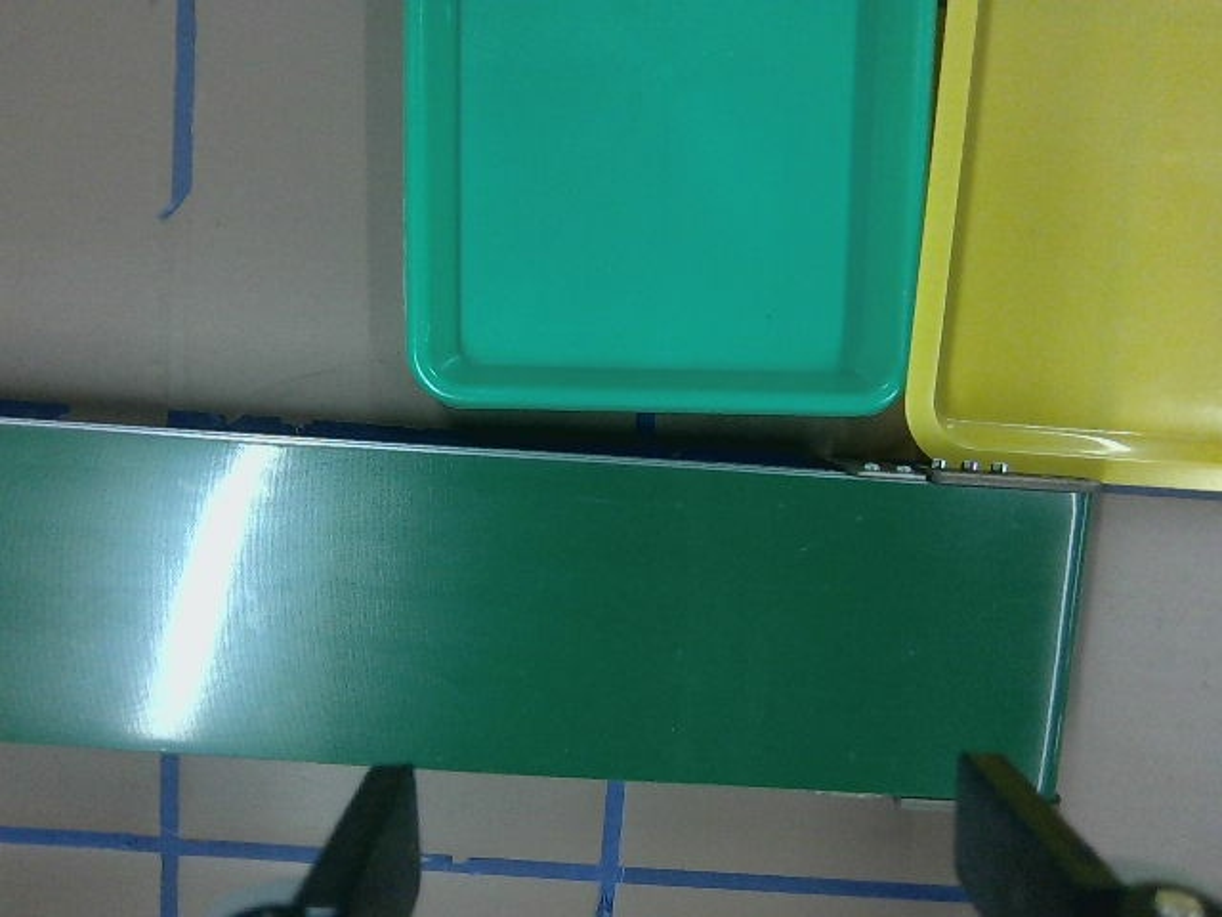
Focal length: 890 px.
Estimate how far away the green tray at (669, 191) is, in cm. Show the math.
Real span ≈ 24.9 cm
Opposite edges: (407, 207), (921, 207)
Span in the image = 921 − 407 = 514 px
Distance from the camera = focal length × real span / span in the image = 890 × 24.9 / 514 = 43.1 cm
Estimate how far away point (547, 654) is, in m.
0.414
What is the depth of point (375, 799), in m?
0.131
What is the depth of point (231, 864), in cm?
49.9
